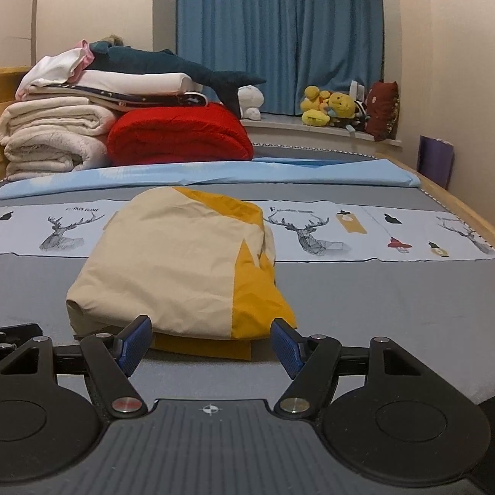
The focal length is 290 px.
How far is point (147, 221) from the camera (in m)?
0.517
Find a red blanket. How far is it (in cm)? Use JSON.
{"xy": [175, 133], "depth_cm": 100.7}
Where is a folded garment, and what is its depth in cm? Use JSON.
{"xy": [173, 266], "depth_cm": 39.9}
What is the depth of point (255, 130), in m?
1.487
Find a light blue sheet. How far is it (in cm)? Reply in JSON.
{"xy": [214, 172], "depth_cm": 100.7}
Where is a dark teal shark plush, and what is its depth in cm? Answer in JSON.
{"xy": [175, 68], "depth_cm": 106.3}
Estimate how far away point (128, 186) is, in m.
0.968
